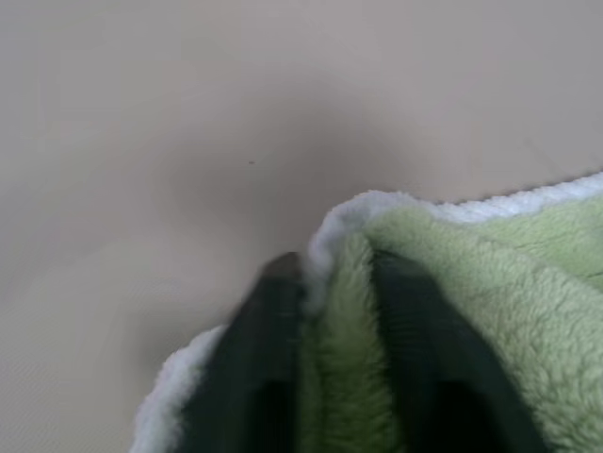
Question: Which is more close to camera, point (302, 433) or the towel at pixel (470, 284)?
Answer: point (302, 433)

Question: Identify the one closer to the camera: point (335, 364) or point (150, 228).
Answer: point (335, 364)

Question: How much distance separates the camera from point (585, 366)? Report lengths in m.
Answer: approximately 0.069 m

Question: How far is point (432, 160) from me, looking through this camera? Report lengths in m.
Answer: approximately 0.115 m

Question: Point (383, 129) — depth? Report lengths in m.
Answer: approximately 0.116 m

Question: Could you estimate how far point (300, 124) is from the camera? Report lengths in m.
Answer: approximately 0.115 m

